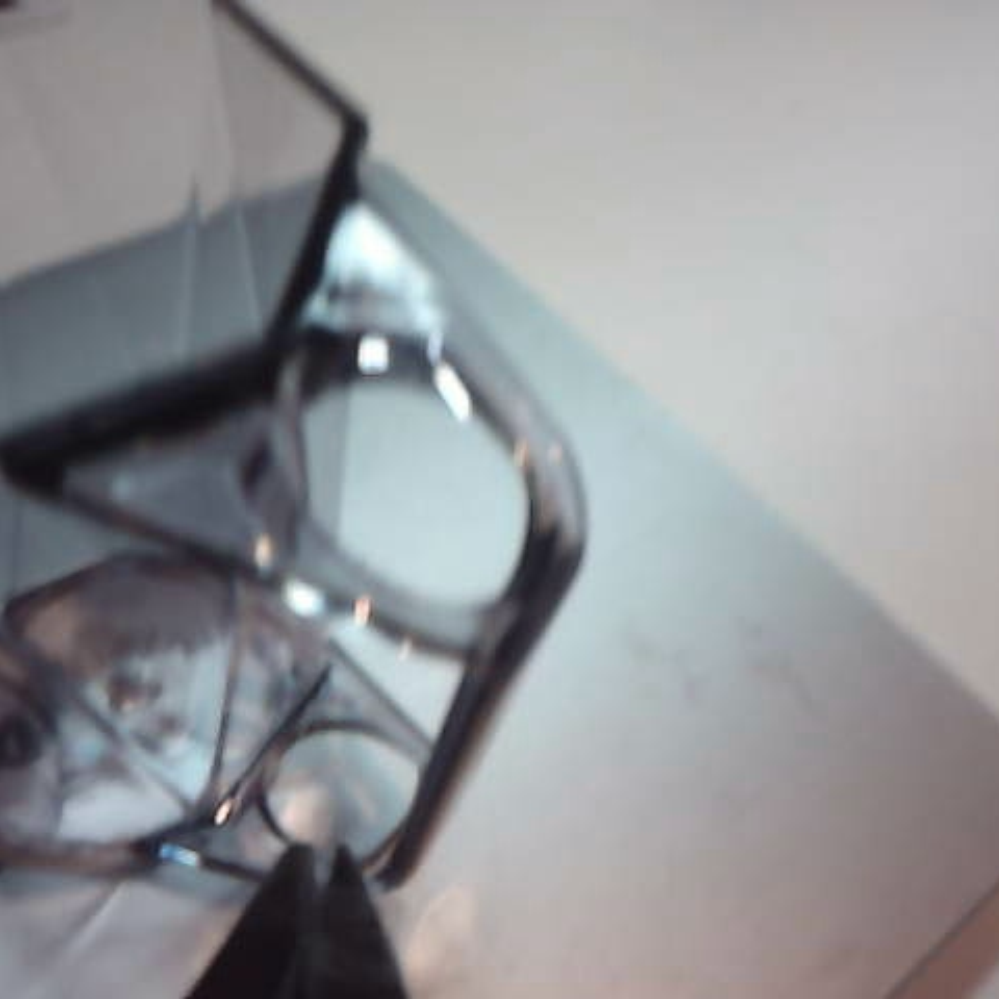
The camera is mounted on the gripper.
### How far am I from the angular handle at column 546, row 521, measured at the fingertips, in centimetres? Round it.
About 11 centimetres

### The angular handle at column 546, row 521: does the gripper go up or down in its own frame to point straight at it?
Down

